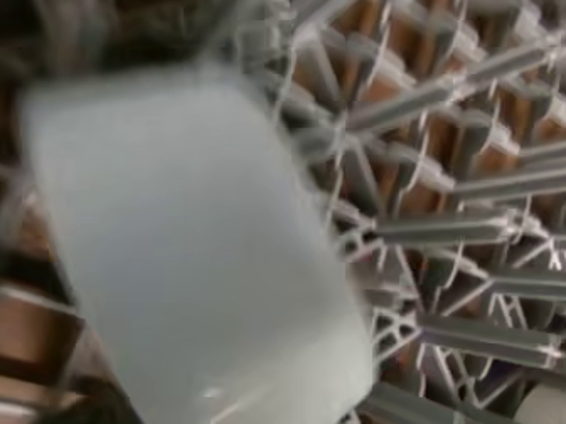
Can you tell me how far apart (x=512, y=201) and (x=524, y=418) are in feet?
0.380

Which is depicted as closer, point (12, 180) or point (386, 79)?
point (12, 180)

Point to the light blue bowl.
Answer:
[196, 278]

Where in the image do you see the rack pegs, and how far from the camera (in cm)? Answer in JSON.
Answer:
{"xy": [531, 185], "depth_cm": 25.3}

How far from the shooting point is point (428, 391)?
0.279 meters

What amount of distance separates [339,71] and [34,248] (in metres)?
0.152

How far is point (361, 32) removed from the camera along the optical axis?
0.268 m

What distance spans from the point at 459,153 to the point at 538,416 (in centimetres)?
14.4

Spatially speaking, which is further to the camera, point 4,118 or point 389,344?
point 389,344

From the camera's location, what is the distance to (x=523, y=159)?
30.0 cm

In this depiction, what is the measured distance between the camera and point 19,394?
207mm

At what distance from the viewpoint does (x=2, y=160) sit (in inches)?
8.36

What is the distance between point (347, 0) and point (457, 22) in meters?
0.068

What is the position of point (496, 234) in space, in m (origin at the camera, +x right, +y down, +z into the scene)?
(0.080, 0.008, 0.197)

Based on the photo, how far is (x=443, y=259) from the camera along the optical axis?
27.3 cm

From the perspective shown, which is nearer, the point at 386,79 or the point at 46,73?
the point at 46,73

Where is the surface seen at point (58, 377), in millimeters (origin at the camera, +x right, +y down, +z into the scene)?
(-84, 63, 213)

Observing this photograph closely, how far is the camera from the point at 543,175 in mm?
248

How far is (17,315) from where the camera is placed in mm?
210
